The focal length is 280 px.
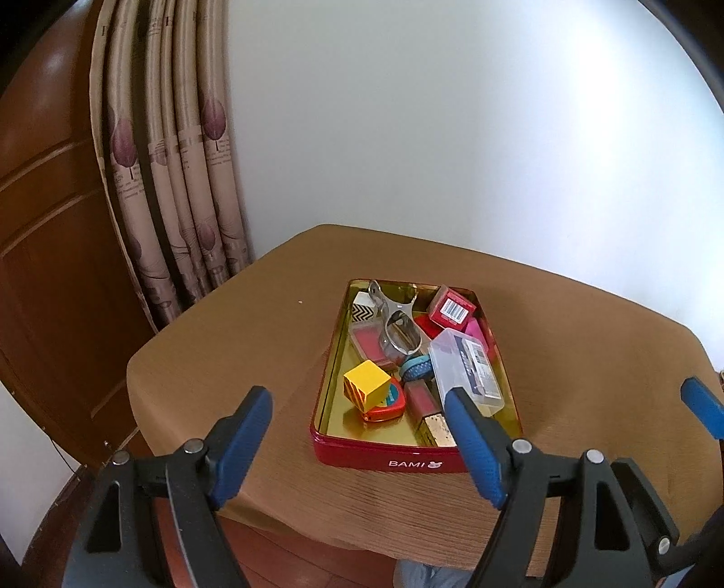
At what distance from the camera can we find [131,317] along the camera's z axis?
0.683m

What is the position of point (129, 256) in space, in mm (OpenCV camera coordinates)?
(-651, -149, 579)

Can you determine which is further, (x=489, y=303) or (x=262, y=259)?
(x=262, y=259)

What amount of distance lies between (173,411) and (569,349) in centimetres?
57.0

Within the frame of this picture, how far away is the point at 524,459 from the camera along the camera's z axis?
0.210ft

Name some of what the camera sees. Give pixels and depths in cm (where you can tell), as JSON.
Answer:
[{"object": "brown table", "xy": [235, 344], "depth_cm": 36.5}, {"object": "yellow cube", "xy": [366, 384], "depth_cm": 24.0}, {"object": "wooden door", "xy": [45, 226]}, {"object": "barcode", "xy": [450, 307], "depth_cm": 33.5}, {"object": "orange tape measure", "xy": [384, 405], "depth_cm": 25.5}, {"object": "red tin", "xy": [388, 459], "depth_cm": 20.1}]

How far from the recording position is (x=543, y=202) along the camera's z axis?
47.9 centimetres

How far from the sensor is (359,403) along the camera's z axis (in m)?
0.247

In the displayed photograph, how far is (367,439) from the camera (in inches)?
9.92

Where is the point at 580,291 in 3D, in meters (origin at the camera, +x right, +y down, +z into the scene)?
(0.500, -0.042, 0.485)

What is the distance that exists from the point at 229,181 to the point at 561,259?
97.4 cm

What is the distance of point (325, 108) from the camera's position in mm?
560

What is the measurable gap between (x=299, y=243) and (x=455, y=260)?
0.359 metres

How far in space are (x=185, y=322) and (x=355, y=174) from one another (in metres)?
0.514

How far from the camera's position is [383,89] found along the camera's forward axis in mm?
483

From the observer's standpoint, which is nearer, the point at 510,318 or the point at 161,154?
the point at 510,318

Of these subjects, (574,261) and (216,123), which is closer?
(574,261)

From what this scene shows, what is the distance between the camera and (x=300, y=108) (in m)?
0.581
